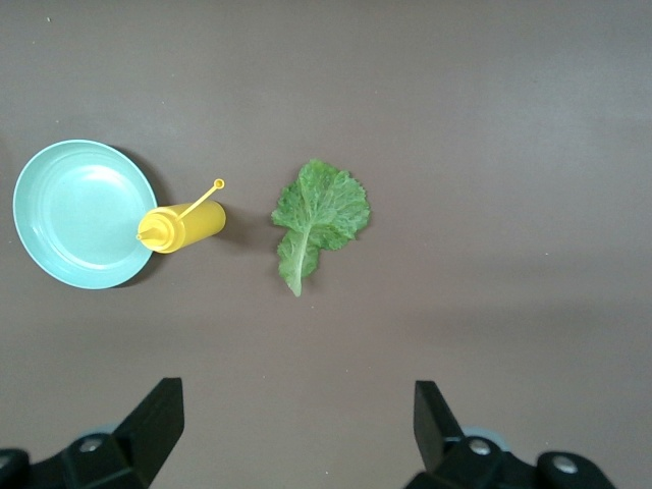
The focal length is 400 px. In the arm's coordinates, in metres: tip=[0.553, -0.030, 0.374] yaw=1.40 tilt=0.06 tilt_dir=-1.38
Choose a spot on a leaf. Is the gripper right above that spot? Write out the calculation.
Leaf: pixel (318, 219)
Going straight down, the gripper lands at: (334, 251)
Offset right in the image ≈ -0.020 m
Offset up in the image ≈ 0.046 m
Image right, in the arm's axes = (cos(yaw), sin(yaw)) = (cos(1.40), sin(1.40)) = (0.170, 0.985)
Image up, in the arm's axes = (-sin(yaw), cos(yaw)) = (-0.985, 0.170)
Move = offset right * image right + offset up * image up = -0.020 * (0.170, 0.985) + 0.046 * (-0.985, 0.170) = (-0.049, -0.012) m
Target = tip + move = (0.553, -0.030) + (-0.049, -0.012) = (0.504, -0.042) m
Distance to move = sqrt((-0.049)^2 + (-0.012)^2) = 0.050 m
Lined up (within 0.02 m)? 0.050 >= 0.02, so no
